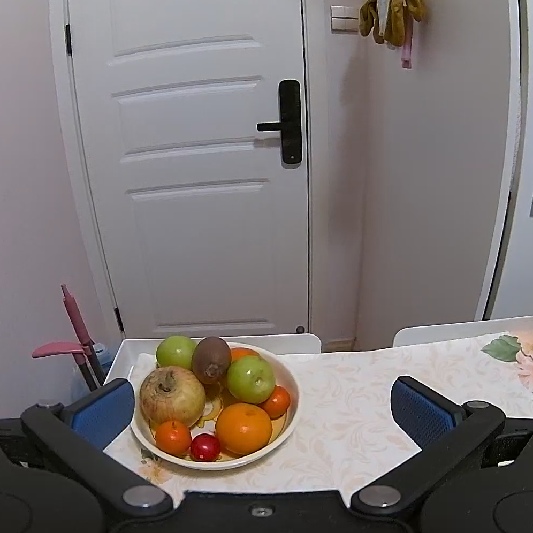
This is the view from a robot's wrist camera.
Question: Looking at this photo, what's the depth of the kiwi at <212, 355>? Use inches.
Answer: 16.6 inches

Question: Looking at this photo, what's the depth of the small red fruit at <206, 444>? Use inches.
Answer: 14.9 inches

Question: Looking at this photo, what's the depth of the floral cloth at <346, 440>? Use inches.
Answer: 16.2 inches

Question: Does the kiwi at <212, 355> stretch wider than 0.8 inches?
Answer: yes

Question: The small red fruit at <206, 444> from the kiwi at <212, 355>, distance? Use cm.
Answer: 9.6 centimetres

